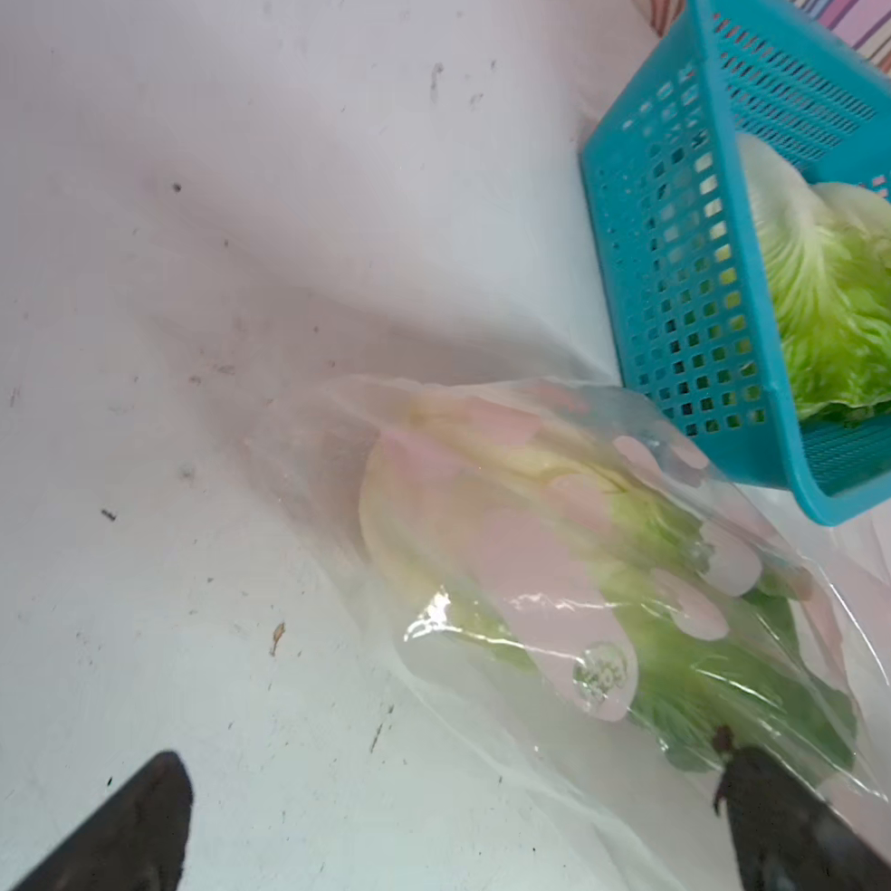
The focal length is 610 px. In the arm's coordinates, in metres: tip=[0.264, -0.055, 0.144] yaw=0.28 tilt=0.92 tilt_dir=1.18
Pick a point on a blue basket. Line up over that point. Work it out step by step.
Blue basket: at (745, 70)
Spot straight below the gripper: (193, 677)
Error right in the image: about 0.272 m
Error up in the image: about 0.310 m
Image right, in the arm's axes = (cos(yaw), sin(yaw)) = (cos(0.28), sin(0.28)) = (0.961, 0.276)
Image up, in the arm's axes = (-sin(yaw), cos(yaw)) = (-0.276, 0.961)
Move = error right * image right + error up * image up = 0.272 * (0.961, 0.276) + 0.310 * (-0.276, 0.961) = (0.176, 0.373) m
Goal = tip + move = (0.264, -0.055) + (0.176, 0.373) = (0.440, 0.318) m
Length of the move = sqrt(0.176^2 + 0.373^2) = 0.412 m
Lined up before the move (within 0.02 m)? 0.412 >= 0.02, so no
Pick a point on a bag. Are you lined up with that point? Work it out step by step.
Bag: at (552, 495)
Spot straight below the gripper: (193, 677)
Error right in the image: about 0.095 m
Error up in the image: about 0.056 m
Image right, in the arm's axes = (cos(yaw), sin(yaw)) = (cos(0.28), sin(0.28)) = (0.961, 0.276)
Image up, in the arm's axes = (-sin(yaw), cos(yaw)) = (-0.276, 0.961)
Move = error right * image right + error up * image up = 0.095 * (0.961, 0.276) + 0.056 * (-0.276, 0.961) = (0.076, 0.080) m
Goal = tip + move = (0.264, -0.055) + (0.076, 0.080) = (0.340, 0.025) m
Length of the move = sqrt(0.076^2 + 0.080^2) = 0.110 m
Lined up (within 0.02 m)? 0.110 >= 0.02, so no
